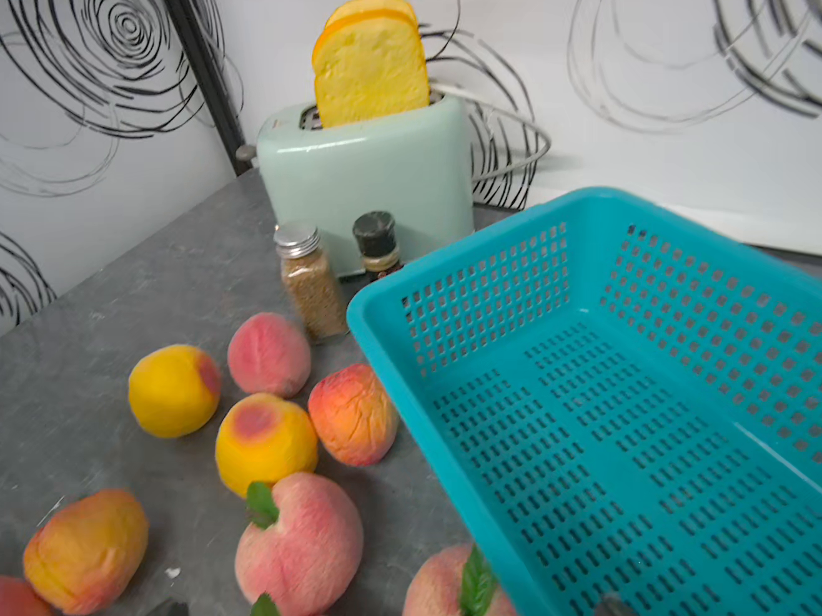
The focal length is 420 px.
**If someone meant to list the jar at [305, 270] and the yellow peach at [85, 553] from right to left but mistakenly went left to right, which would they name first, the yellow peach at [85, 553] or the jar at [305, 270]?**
the yellow peach

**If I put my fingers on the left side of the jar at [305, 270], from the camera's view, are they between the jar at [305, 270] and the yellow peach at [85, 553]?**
yes

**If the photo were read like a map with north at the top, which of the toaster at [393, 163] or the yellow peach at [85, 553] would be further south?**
the yellow peach

